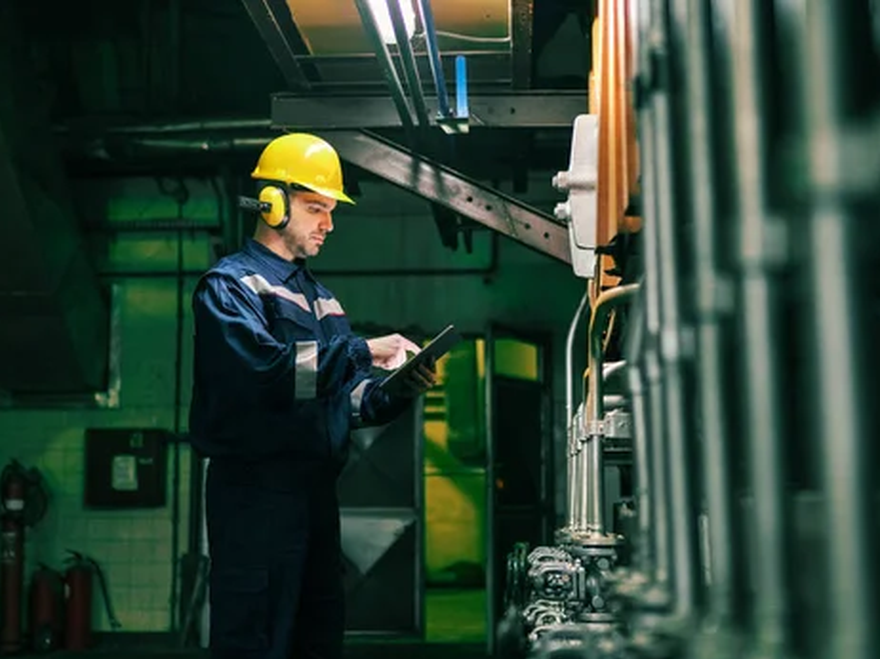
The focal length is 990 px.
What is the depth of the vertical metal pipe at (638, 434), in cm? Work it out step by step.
Edges: (635, 299), (643, 568)
Actual size ≈ 29.5 cm
Size in the image = √((643 - 635)² + (568 - 299)²) = 269 px
Depth = focal length · actual size / size in the image = 990 · 29.5 / 269 = 108.6 cm
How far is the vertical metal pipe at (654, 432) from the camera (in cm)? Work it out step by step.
Edges: (648, 293), (664, 580)
Actual size ≈ 28.8 cm
Size in the image = √((664 - 648)² + (580 - 293)²) = 287 px
Depth = focal length · actual size / size in the image = 990 · 28.8 / 287 = 99.3 cm
